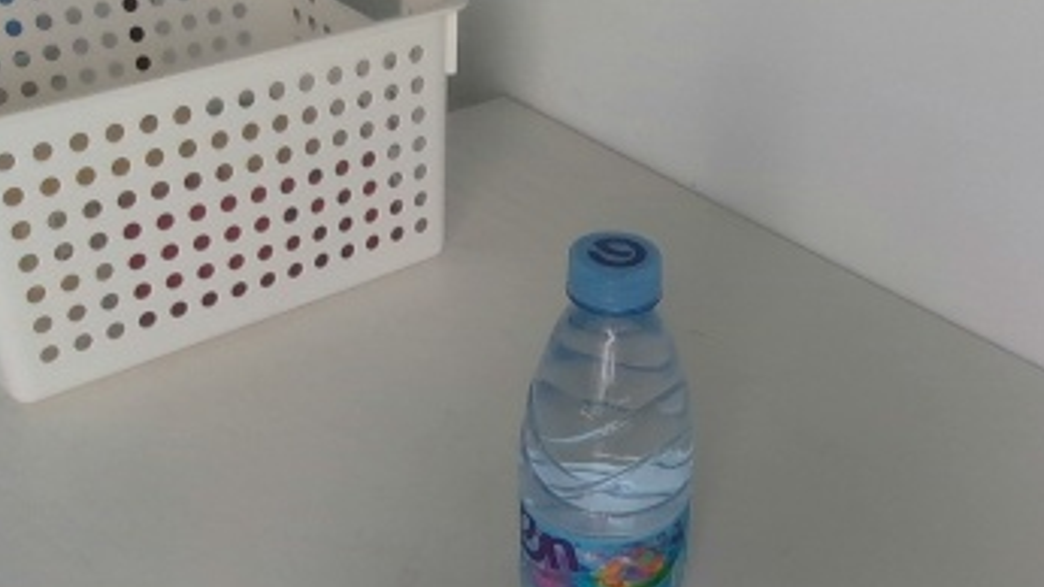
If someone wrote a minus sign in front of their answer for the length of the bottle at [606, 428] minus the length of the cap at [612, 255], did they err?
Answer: yes
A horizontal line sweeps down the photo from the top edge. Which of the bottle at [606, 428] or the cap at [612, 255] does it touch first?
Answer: the cap
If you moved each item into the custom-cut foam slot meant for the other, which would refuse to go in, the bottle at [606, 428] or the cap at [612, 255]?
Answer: the bottle
